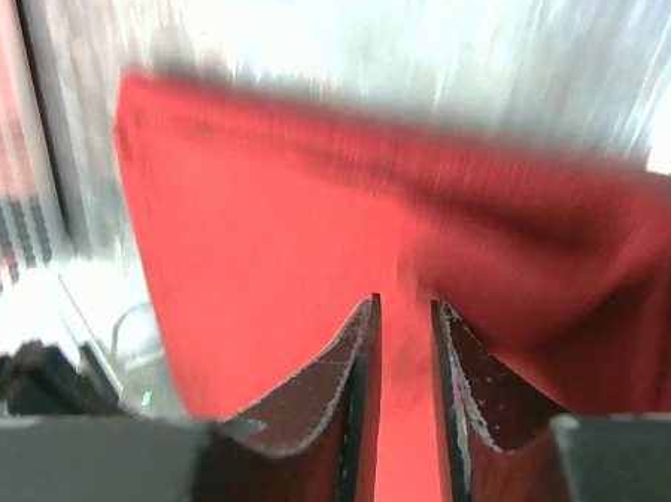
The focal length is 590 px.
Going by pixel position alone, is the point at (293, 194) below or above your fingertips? The point at (293, 194) appears above the fingertips in the 2D image.
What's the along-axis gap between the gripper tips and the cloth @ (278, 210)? Looks like 5.1 centimetres.
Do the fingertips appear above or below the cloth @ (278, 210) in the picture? In the picture, the fingertips are below the cloth @ (278, 210).
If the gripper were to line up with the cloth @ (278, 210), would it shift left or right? Hmm, left.
